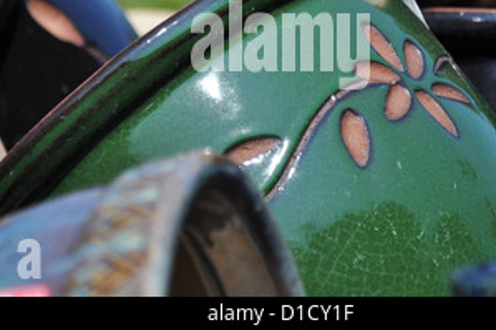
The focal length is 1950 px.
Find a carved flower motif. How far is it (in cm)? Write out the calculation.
Position in the image: (397, 92)
Endpoints: (345, 143), (445, 57)
Apparent size = √((445 - 345)² + (143 - 57)²) = 132 px
Actual size ≈ 7.2 cm
Distance = focal length × actual size / apparent size = 1950 × 7.2 / 132 = 106.4 cm
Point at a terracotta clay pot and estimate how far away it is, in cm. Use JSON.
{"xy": [301, 123], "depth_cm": 102.9}
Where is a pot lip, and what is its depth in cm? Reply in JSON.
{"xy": [160, 67], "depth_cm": 101.3}
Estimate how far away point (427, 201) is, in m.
1.017
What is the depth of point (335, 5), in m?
1.070
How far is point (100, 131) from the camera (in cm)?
100.4
